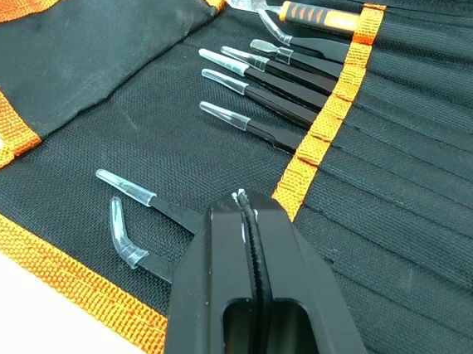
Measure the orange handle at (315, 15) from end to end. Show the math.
Real size ≈ 3.7 cm
Edge pixels: (282, 9), (356, 24)
Size in pixels = √((356 - 282)² + (24 - 9)²) = 76 px
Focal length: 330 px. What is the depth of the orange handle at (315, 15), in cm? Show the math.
Distance from the camera = focal length × real size / size in pixels = 330 × 3.7 / 76 = 16.1 cm
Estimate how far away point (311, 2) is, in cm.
16.7
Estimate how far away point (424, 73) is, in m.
0.145
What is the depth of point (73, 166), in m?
0.121
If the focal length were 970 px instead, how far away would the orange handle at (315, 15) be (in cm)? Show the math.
Distance from the camera = focal length × real size / size in pixels = 970 × 3.7 / 76 = 47.2 cm
